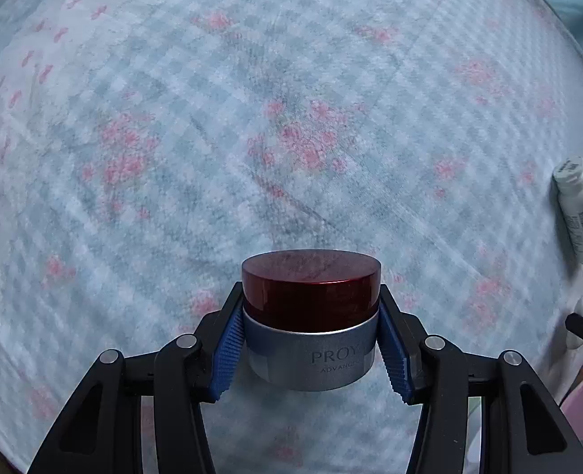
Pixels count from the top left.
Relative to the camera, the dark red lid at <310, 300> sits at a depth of 8 cm.
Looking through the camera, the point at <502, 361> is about 6 cm away.
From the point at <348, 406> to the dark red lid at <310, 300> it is 9 cm.
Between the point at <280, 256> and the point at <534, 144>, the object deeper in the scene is the point at <534, 144>.
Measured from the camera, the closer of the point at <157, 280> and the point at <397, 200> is the point at <157, 280>.
